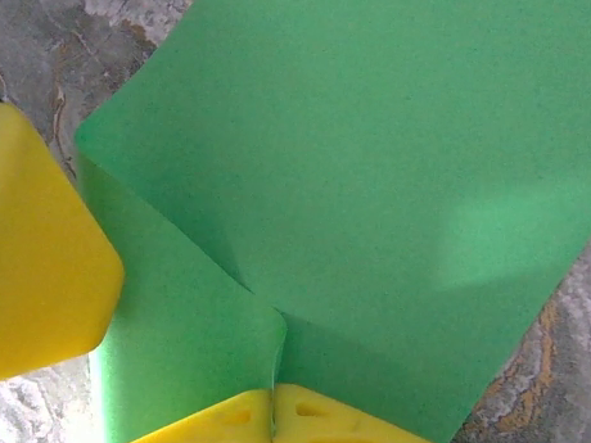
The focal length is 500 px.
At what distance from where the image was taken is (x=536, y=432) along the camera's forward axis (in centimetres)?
8.8

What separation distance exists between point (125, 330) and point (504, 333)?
7.4 cm

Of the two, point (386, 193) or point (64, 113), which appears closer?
point (386, 193)

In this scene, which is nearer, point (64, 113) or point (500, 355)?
point (500, 355)

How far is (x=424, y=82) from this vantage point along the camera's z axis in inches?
4.05

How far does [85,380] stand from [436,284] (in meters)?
0.076

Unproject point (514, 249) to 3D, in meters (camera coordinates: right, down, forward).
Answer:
(0.040, 0.005, 0.093)

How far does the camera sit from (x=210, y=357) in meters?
0.100

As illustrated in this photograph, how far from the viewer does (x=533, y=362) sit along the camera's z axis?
9.0 cm

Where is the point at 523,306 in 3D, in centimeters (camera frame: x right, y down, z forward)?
(4.1, 1.5, 9.2)

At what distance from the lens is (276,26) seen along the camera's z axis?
0.369 ft

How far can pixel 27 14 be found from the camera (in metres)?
0.129

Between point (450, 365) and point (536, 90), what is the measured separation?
0.054m

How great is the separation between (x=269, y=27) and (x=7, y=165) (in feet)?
0.244

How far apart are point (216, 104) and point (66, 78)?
4.2cm

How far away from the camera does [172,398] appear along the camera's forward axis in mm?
100

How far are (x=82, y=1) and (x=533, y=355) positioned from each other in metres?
0.131

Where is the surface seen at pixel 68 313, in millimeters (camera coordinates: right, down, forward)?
(-33, 13, 70)

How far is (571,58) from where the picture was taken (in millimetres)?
98

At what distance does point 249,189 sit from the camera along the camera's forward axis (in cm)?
10.6
